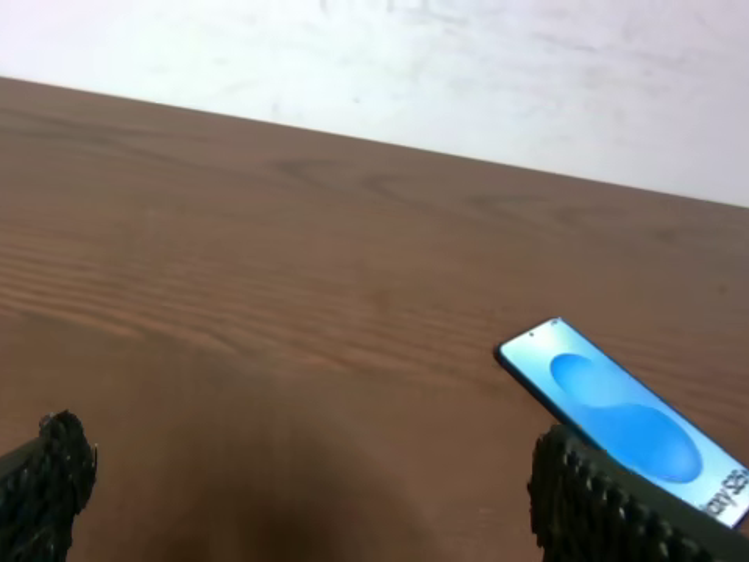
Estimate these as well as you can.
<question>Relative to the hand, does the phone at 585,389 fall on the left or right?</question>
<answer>Right</answer>
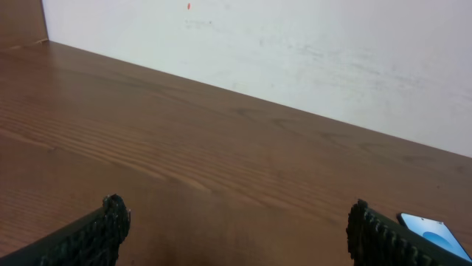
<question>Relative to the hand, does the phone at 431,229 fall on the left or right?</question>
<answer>Right</answer>
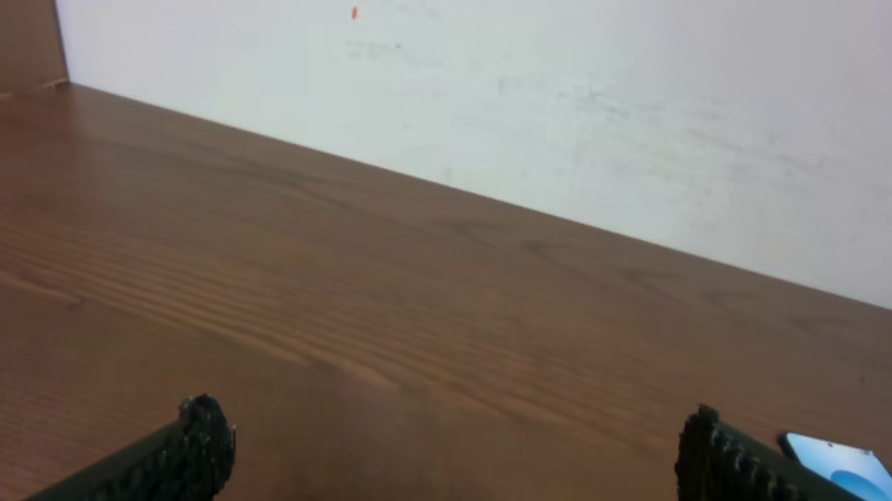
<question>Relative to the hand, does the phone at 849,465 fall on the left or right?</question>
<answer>Right</answer>
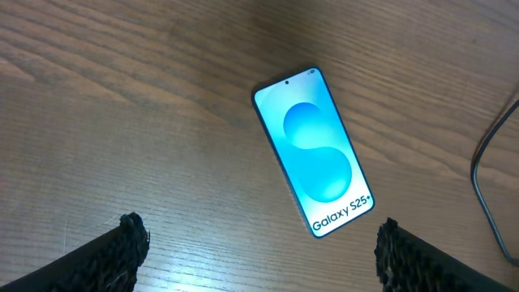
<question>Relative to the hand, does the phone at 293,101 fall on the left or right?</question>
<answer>Right</answer>
